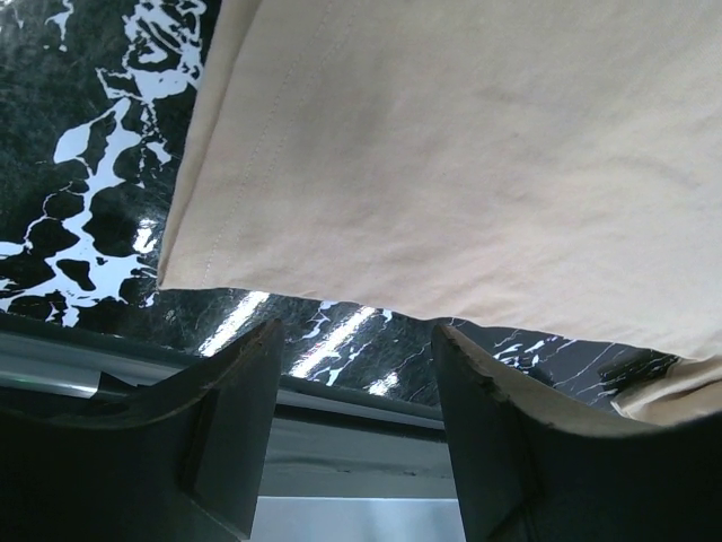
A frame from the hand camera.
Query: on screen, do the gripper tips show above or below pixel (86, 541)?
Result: above
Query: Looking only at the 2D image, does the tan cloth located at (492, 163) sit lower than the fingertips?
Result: no
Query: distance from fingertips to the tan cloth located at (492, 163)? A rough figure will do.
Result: 8 centimeters
